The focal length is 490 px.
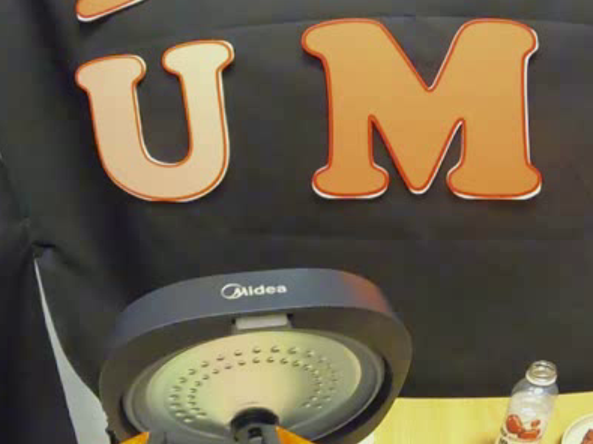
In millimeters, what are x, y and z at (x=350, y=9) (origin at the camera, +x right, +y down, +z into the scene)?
(98, -372, 682)

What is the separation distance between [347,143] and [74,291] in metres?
0.74

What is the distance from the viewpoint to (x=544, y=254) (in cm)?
68.3

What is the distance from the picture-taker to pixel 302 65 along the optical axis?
72.8 cm

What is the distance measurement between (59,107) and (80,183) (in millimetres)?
202

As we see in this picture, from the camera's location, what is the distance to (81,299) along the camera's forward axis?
1031mm

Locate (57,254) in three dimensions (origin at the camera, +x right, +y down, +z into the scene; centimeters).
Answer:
(-54.7, 8.5, 100.5)

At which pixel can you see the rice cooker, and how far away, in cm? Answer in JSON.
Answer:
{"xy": [254, 395], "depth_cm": 36.4}

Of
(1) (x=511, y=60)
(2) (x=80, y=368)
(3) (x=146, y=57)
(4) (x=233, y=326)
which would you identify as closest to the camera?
(4) (x=233, y=326)

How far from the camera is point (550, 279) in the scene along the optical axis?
68.6 centimetres

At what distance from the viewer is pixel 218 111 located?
2.595 feet

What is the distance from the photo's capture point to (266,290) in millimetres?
283

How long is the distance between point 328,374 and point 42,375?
95.0 centimetres

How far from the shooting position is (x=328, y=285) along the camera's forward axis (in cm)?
29.4

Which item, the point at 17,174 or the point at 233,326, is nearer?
the point at 233,326

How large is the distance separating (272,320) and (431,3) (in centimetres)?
61.3

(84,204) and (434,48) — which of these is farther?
(84,204)

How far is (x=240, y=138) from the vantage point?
79.2cm
